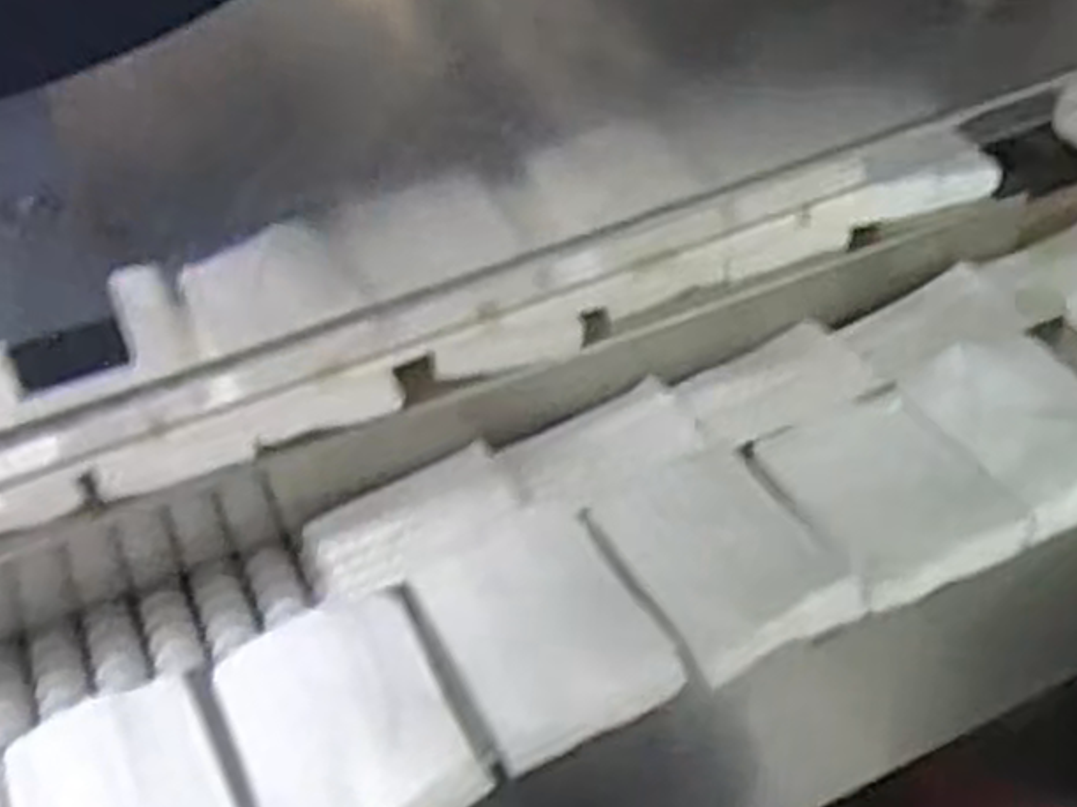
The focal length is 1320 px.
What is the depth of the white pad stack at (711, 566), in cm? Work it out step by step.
Opposite edges: (660, 467), (791, 643)
True size ≈ 9.2 cm
Size in the image = √((791 − 660)² + (643 − 467)²) = 219 px
Depth = focal length × true size / size in the image = 1320 × 9.2 / 219 = 55.5 cm
